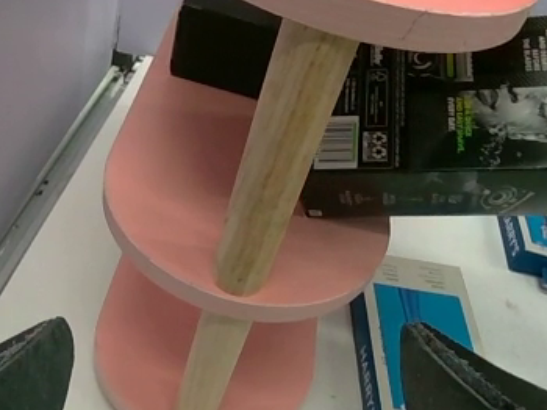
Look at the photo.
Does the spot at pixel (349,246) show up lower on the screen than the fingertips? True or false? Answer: false
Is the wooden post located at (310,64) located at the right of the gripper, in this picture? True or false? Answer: true
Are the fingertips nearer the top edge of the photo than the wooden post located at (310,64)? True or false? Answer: false
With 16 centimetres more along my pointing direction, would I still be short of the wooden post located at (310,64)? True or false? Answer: false
